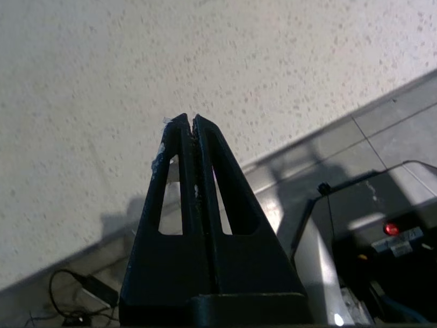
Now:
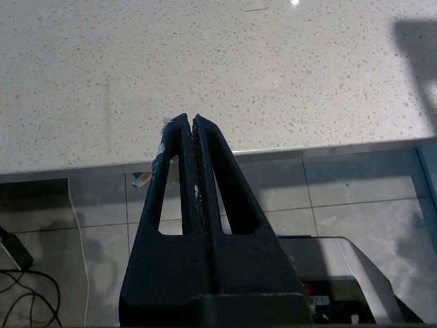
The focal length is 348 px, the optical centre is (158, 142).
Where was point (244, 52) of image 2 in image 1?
[216, 49]
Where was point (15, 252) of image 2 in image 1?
[98, 292]
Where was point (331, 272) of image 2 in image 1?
[414, 201]
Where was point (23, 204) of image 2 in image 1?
hidden
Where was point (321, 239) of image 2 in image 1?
[390, 171]
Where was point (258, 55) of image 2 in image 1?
[231, 46]
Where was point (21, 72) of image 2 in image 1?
[7, 167]
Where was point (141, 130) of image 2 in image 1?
[142, 178]
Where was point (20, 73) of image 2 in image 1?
[6, 168]
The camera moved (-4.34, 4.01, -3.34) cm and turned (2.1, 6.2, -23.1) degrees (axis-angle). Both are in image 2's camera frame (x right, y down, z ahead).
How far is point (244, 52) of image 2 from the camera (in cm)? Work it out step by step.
Same point in image 1: (216, 49)
Lens distortion: small
With the camera's turn undone = (216, 49) rotated by (-2.1, -6.2, 23.1) degrees = (207, 86)
Parallax in x = 207 - 244 = -37 px
Pixels from centre = 207 - 158 = 49 px
Depth = (focal length * move right - pixels from centre * move ahead) / parallax = (348 * (-4.34) - 49 * (-3.34)) / (-37) = (-1510.32 - (-163.66)) / (-37) = -1346.66 / (-37) = 36.4 cm
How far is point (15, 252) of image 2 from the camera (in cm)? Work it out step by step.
Same point in image 1: (98, 292)
Lens distortion: small
With the camera's turn undone = (98, 292) rotated by (-2.1, -6.2, 23.1) degrees = (-2, 267)
Parallax in x = -2 - 15 = -17 px
Pixels from centre = -2 - 158 = -160 px
Depth = (focal length * move right - pixels from centre * move ahead) / parallax = (348 * (-4.34) - (-160) * (-3.34)) / (-17) = (-1510.32 - 534.4) / (-17) = -2044.72 / (-17) = 120.3 cm
